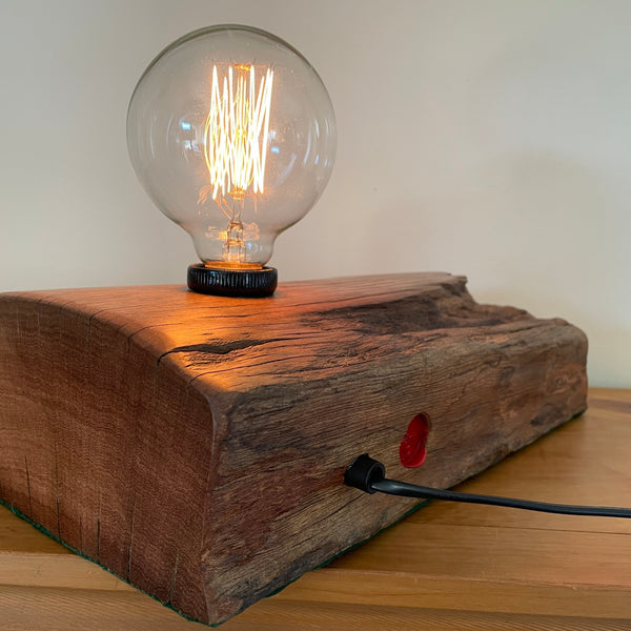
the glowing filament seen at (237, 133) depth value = 46.1 centimetres
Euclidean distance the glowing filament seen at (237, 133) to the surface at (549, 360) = 19.3 centimetres
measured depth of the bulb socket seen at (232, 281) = 46.1 centimetres
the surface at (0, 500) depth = 42.9 centimetres
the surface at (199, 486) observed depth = 34.5 centimetres
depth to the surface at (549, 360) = 51.1 centimetres
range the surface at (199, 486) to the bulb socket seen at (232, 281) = 13.7 centimetres
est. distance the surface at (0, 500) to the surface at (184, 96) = 19.2 centimetres
